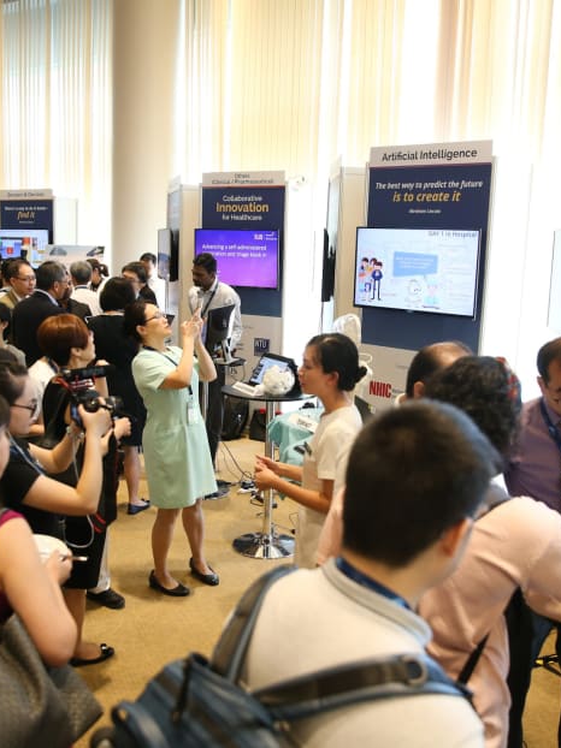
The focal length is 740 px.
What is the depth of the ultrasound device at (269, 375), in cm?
429.3
